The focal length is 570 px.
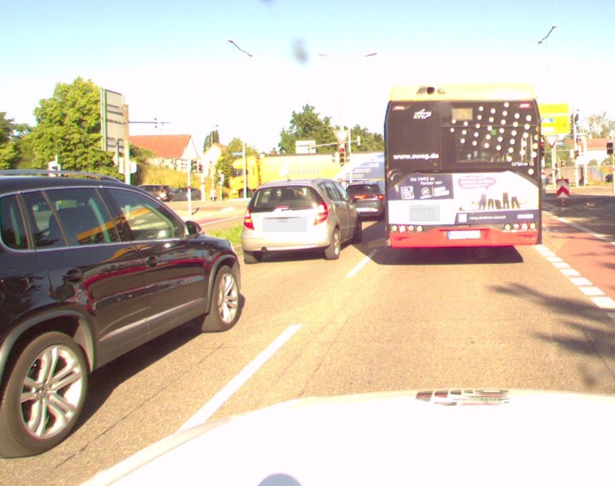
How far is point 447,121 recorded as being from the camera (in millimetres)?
8709

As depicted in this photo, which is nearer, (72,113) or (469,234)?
(469,234)

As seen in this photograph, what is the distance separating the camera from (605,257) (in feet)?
30.5

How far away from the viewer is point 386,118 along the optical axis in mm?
8995

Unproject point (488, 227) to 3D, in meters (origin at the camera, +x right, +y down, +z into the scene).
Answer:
(2.92, -0.20, 8.77)

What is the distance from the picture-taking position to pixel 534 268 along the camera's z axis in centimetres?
864

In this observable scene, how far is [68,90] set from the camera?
63.2 meters

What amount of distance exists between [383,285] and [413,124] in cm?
267

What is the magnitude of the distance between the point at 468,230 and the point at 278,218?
3.65 m

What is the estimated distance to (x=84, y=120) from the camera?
63843 millimetres

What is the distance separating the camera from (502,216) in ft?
28.5

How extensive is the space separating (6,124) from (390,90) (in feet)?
258

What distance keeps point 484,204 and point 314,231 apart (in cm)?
336

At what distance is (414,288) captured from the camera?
777 cm

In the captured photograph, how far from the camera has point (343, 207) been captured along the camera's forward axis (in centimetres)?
1189

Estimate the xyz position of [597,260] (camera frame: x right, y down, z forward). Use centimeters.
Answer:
(497, 37, 901)

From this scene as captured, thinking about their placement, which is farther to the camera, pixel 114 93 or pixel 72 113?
pixel 72 113

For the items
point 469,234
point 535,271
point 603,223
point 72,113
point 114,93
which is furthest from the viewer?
point 72,113

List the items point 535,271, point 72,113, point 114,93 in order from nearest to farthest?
point 535,271, point 114,93, point 72,113

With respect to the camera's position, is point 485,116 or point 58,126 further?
point 58,126

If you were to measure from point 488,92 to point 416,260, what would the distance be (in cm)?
322

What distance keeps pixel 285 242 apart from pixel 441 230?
3169 mm

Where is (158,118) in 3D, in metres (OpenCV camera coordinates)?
(-9.19, -8.23, 40.59)
